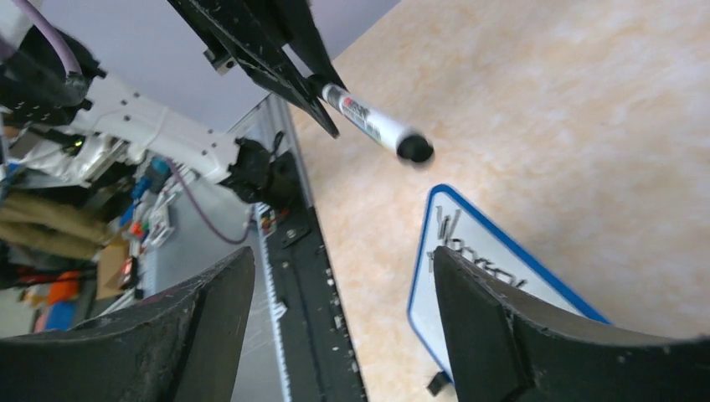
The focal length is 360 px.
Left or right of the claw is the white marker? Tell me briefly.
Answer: Looks like right.
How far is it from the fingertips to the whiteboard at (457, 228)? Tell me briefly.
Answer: approx 0.161 meters
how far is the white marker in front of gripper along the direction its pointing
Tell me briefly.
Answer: Around 0.034 meters forward.
